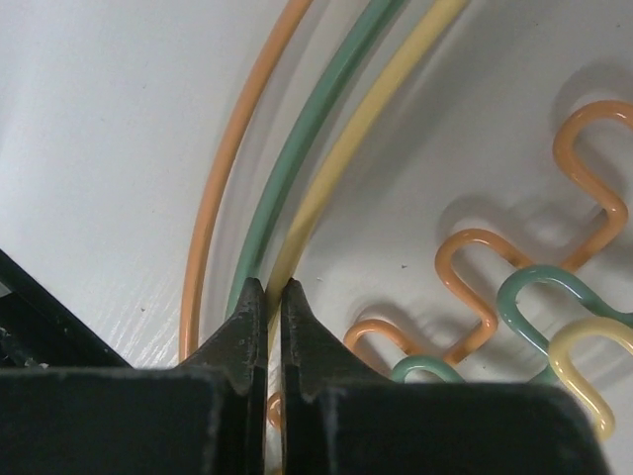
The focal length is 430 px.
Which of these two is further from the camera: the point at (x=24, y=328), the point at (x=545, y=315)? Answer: the point at (x=24, y=328)
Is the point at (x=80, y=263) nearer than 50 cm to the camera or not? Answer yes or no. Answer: yes
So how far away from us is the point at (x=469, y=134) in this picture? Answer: about 13.6 cm
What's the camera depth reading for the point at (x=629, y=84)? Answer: about 12.2 cm
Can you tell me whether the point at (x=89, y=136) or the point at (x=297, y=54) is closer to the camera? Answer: the point at (x=297, y=54)
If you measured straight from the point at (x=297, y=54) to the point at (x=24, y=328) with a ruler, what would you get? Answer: about 21.0 cm
